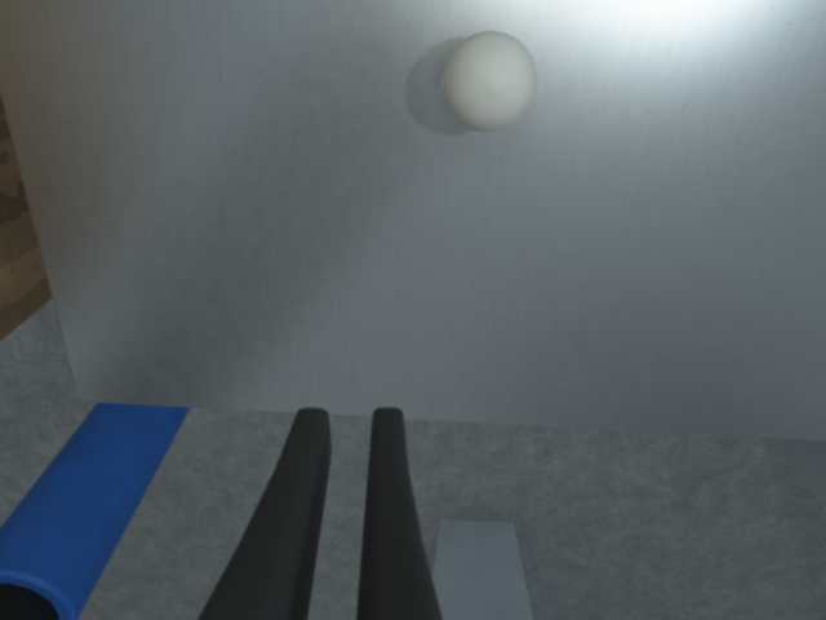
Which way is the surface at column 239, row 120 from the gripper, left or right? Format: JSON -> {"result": "left"}
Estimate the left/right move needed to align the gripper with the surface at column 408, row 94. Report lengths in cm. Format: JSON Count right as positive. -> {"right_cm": 1.3}
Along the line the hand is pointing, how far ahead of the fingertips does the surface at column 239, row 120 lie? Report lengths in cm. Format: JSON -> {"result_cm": 21.2}
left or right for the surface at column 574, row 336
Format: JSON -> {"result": "right"}
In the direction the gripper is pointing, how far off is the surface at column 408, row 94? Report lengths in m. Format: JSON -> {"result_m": 0.211}
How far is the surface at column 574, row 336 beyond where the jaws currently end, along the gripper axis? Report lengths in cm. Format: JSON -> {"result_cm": 21.3}
